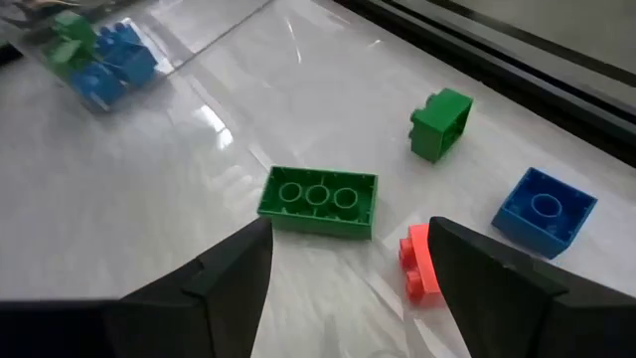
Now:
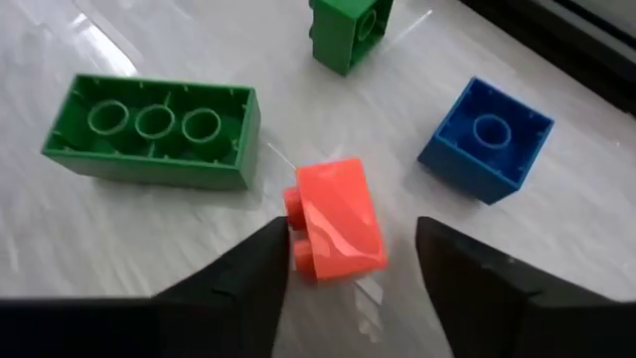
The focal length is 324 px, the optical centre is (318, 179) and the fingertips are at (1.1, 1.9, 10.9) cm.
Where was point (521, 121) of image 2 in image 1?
[569, 199]
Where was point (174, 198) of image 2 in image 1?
[322, 243]
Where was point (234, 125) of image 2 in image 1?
[364, 198]
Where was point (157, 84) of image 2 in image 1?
[318, 171]
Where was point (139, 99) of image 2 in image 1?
[306, 181]
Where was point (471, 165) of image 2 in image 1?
[531, 229]
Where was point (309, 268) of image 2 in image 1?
[419, 287]
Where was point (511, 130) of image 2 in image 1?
[561, 205]
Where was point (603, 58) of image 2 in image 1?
out of view
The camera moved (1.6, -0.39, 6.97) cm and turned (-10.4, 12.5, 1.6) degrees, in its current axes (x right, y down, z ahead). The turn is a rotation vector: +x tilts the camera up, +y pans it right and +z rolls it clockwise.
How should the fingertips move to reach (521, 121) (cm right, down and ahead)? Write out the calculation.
Same point in image 1: (569, 199)
Lens distortion: small
With the camera's turn undone = (569, 199) rotated by (10.4, -12.5, -1.6) degrees = (472, 136)
Parallax in x = 472 - 521 = -49 px
Pixels from centre = 472 - 318 = 154 px
Depth = (focal length * move right - pixels from centre * move ahead) / parallax = (324 * 1.6 - 154 * 6.97) / (-49) = (518.4 - 1073.38) / (-49) = -554.98 / (-49) = 11.3 cm
Right of the camera = (x - centre x) * depth / focal length = (521 - 318) * 11.3 / 324 = 7.1 cm
Down from the camera = (y - centre y) * depth / focal length = (121 - 179) * 11.3 / 324 = -2.0 cm
From the fingertips = (right, down, depth) - fingertips = (7.1, -2.0, 11.3) - (1.1, 1.9, 10.9) = (6.0, -3.9, 0.4) cm
Would the fingertips close on that exact spot? no
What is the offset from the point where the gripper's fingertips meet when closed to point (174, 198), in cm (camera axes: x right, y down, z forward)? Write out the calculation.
Same point in image 1: (322, 243)
Lens distortion: small
With the camera's turn undone = (322, 243) rotated by (10.4, -12.5, -1.6) degrees = (252, 185)
Parallax in x = 252 - 174 = 78 px
Pixels from centre = 252 - 318 = -66 px
Depth = (focal length * move right - pixels from centre * move ahead) / parallax = (324 * 1.6 - (-66) * 6.97) / 78 = (518.4 - (-460.02)) / 78 = 978.42 / 78 = 12.5 cm
Right of the camera = (x - centre x) * depth / focal length = (174 - 318) * 12.5 / 324 = -5.6 cm
Down from the camera = (y - centre y) * depth / focal length = (198 - 179) * 12.5 / 324 = 0.7 cm
From the fingertips = (right, down, depth) - fingertips = (-5.6, 0.7, 12.5) - (1.1, 1.9, 10.9) = (-6.7, -1.2, 1.6) cm
Would the fingertips close on that exact spot? no
